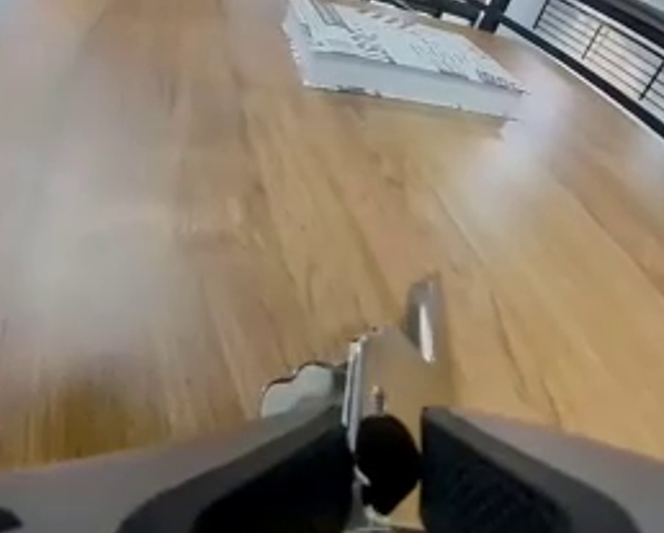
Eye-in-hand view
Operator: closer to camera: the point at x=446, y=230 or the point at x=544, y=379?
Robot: The point at x=544, y=379
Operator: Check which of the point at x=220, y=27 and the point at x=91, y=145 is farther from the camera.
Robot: The point at x=220, y=27
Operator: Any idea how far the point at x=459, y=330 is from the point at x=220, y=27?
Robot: 371 mm
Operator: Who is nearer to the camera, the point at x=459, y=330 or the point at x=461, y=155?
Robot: The point at x=459, y=330
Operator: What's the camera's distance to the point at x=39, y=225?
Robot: 163 mm
